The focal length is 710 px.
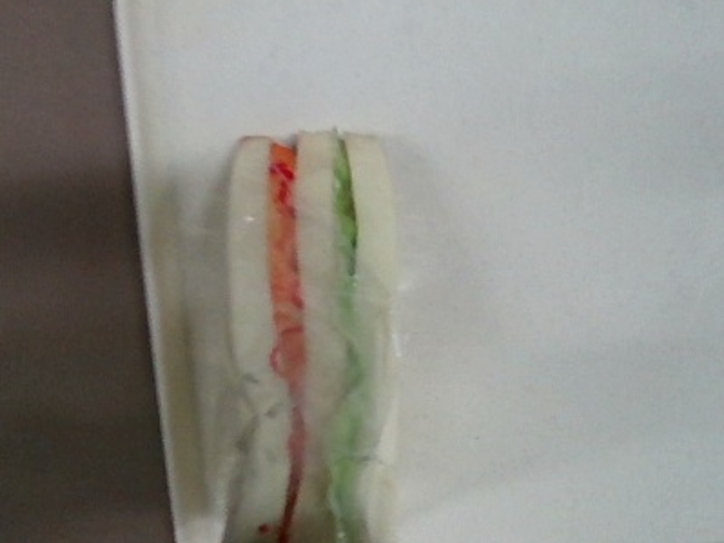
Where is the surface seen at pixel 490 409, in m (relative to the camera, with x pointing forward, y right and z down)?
(0.266, 0.047, 0.051)

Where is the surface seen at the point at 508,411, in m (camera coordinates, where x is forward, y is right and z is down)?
(0.267, 0.054, 0.052)

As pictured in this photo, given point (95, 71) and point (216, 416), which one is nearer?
point (95, 71)

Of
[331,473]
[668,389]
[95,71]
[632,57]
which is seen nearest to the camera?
[331,473]

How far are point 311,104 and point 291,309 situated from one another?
0.080m

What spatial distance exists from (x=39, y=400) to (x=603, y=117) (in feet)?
0.729

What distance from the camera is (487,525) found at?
0.275 meters

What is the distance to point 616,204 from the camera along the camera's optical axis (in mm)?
256

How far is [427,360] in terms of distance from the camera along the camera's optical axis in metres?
0.258

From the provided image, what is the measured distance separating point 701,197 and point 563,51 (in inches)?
2.85

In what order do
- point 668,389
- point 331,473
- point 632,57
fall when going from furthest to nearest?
point 668,389 > point 632,57 > point 331,473

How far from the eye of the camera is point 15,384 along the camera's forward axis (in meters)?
0.242

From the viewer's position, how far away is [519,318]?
0.852ft

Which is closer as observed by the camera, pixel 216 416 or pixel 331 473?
pixel 331 473

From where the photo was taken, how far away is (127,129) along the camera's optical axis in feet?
0.751

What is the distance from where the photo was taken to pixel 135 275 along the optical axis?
0.240 meters

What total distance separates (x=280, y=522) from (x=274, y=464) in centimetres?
1.4

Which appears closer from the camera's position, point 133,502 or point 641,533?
point 133,502

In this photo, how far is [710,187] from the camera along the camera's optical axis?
0.852 ft

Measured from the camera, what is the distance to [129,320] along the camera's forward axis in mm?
243

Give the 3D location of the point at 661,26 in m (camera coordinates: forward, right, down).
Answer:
(0.245, 0.099, -0.082)

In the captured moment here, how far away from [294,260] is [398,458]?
0.348ft
